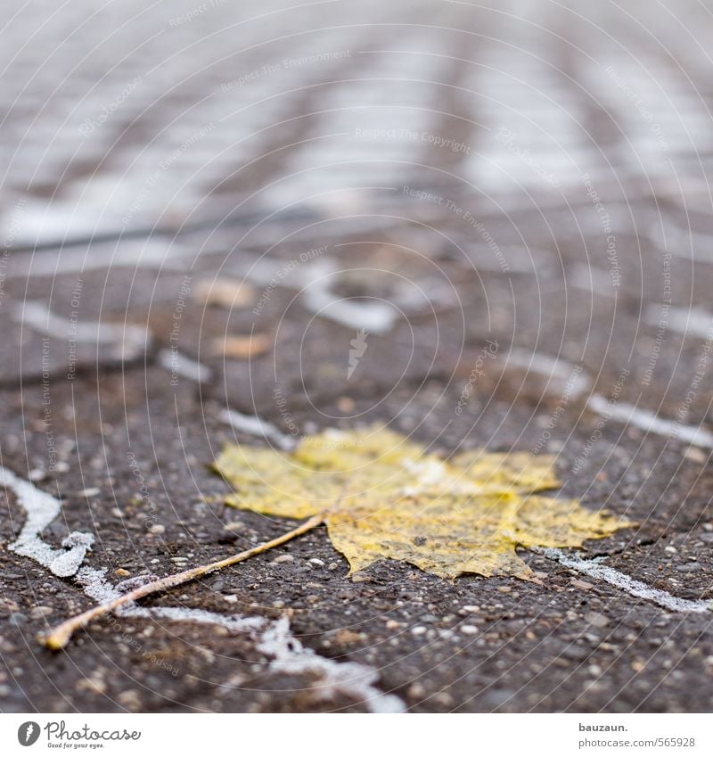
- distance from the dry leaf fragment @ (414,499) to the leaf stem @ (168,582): 3.2in
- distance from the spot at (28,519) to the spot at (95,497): 0.9in
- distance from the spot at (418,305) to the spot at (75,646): 10.5in
